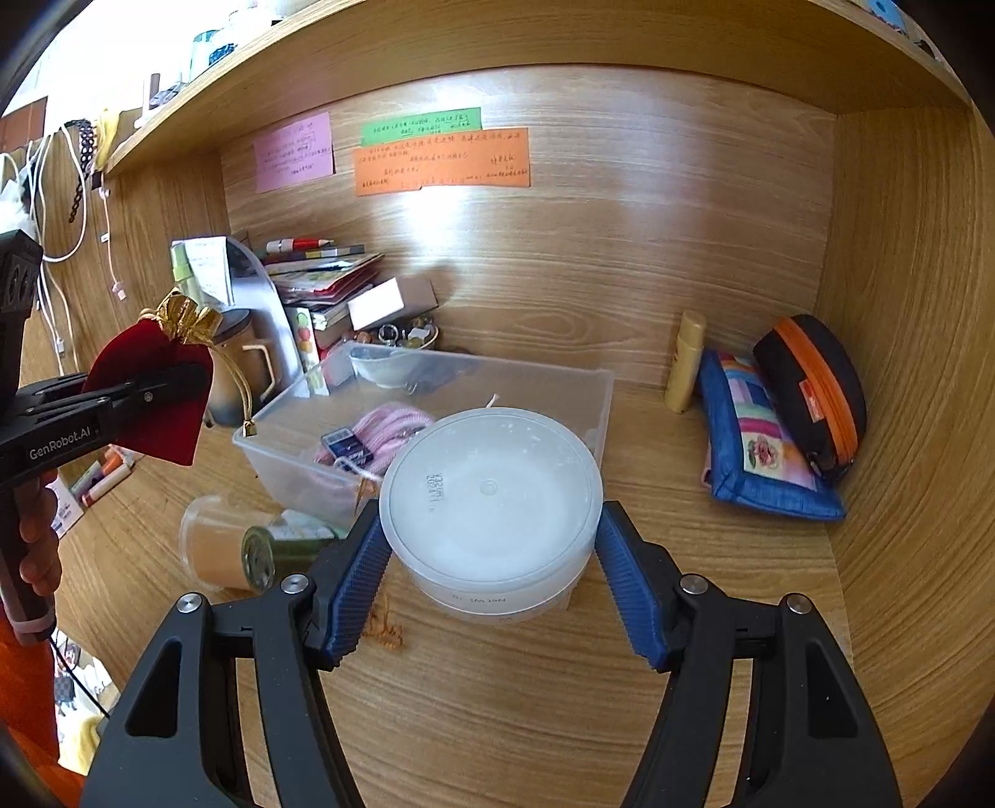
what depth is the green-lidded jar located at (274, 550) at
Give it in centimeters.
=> 15.1 cm.
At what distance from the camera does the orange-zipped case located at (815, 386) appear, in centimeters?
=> 19.1 cm.
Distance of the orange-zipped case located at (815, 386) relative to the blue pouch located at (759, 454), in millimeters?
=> 64 mm.
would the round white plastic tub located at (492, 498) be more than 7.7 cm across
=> No.
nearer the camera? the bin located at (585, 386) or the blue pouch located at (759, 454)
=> The blue pouch.
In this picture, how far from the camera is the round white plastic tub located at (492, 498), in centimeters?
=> 10.3 cm.
